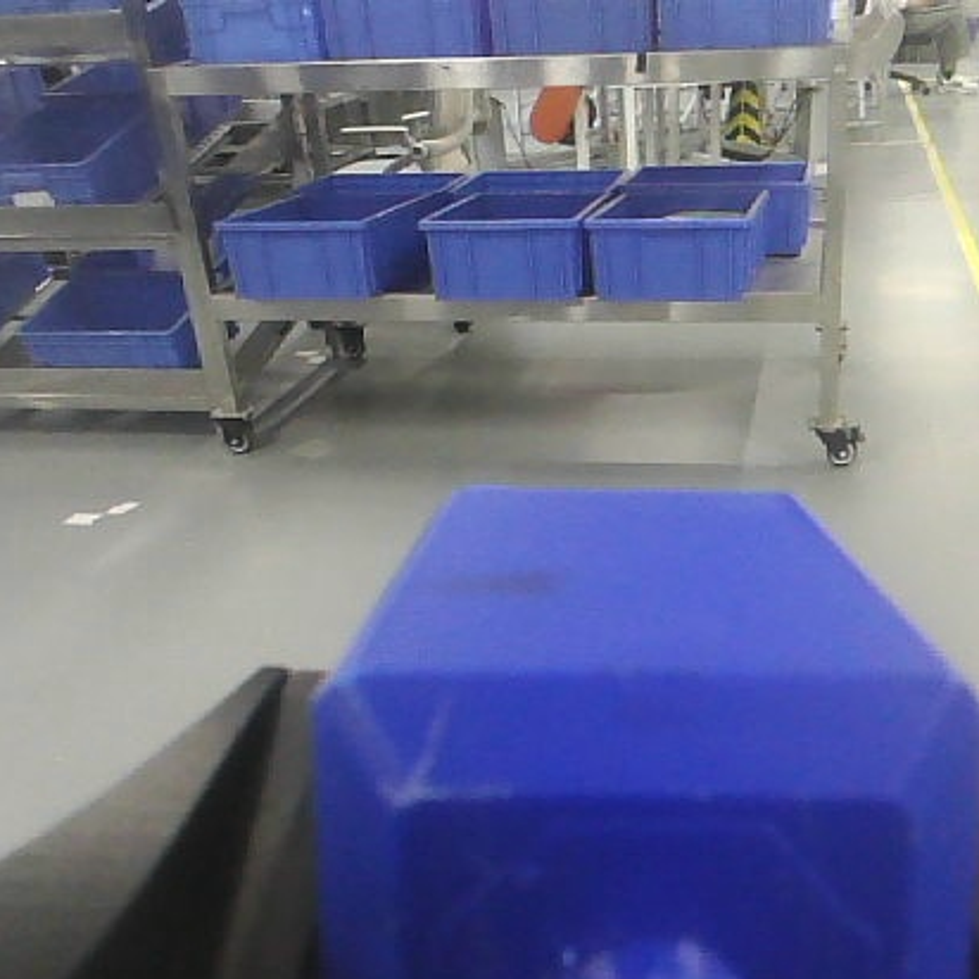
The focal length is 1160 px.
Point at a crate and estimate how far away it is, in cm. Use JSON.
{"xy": [671, 243], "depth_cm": 235.6}
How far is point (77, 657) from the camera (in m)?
2.032
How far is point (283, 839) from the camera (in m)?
0.092
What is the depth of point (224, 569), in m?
2.290
